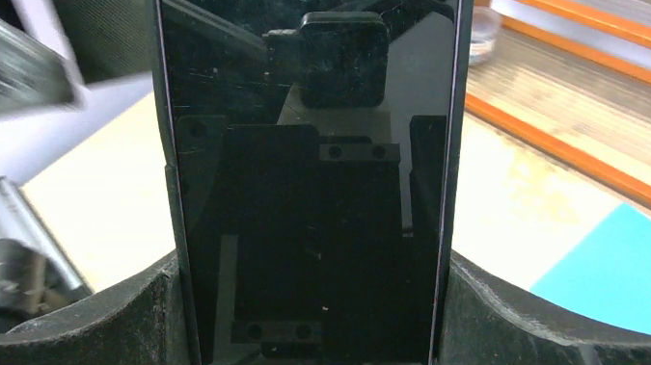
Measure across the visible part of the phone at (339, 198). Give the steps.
Actual span ~ 7.1 cm
Edge pixels: (169, 198), (455, 198)
Span in the image = 455 - 169 = 286 px
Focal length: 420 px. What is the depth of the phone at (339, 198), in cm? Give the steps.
Distance from the camera = focal length * actual span / span in the image = 420 * 7.1 / 286 = 10.4 cm
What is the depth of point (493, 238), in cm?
46.6
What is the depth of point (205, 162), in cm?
10.0
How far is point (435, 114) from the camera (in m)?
0.098
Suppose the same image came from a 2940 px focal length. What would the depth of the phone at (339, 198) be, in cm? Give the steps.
Distance from the camera = focal length * actual span / span in the image = 2940 * 7.1 / 286 = 73.0 cm
